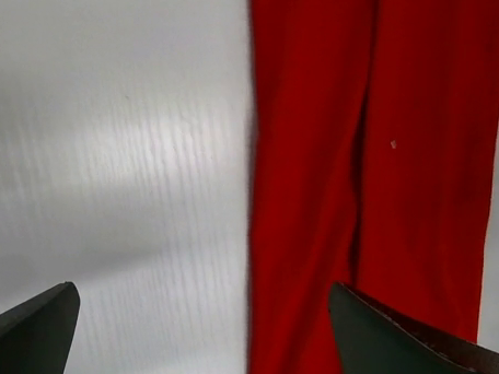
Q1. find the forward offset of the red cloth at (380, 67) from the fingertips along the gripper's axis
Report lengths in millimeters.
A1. Approximately 135 millimeters

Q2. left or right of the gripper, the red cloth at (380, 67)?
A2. Right

